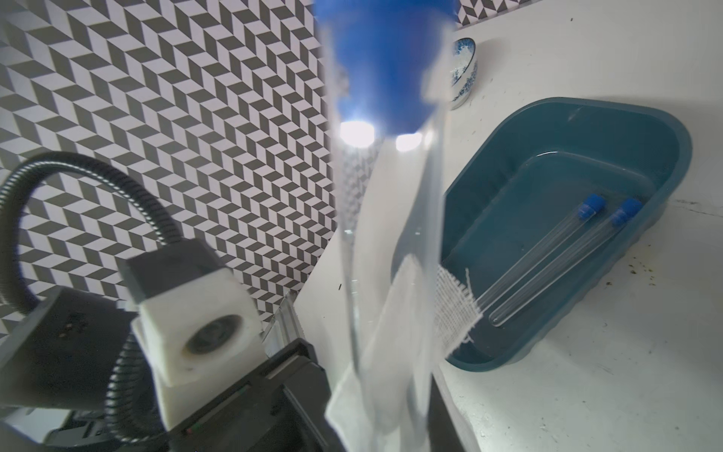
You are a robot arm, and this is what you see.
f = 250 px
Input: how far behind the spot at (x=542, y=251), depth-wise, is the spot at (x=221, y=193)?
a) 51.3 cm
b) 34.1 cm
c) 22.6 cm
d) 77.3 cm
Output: c)
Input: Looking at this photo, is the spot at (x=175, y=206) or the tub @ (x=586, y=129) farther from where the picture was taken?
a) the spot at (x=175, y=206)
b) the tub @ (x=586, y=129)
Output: a)
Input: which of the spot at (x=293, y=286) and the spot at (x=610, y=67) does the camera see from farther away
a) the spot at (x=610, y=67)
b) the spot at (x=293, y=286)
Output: b)
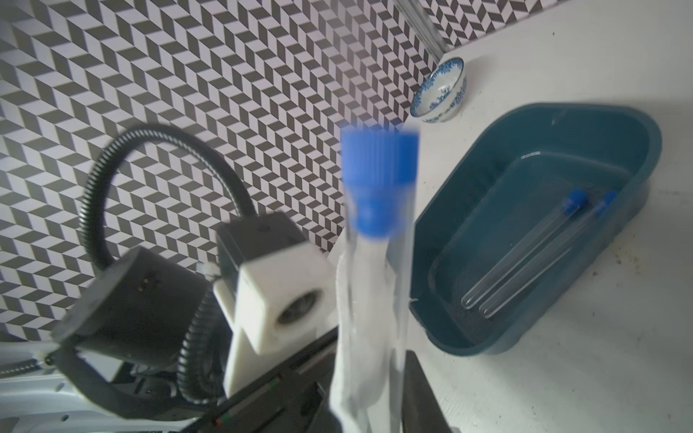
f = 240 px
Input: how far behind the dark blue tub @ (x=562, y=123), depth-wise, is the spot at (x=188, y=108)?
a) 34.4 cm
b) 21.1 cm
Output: b)
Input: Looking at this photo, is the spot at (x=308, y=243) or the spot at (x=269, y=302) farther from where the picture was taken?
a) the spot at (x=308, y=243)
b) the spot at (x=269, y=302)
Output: a)
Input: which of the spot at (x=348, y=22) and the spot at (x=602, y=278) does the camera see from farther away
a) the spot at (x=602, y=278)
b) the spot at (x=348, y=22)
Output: b)
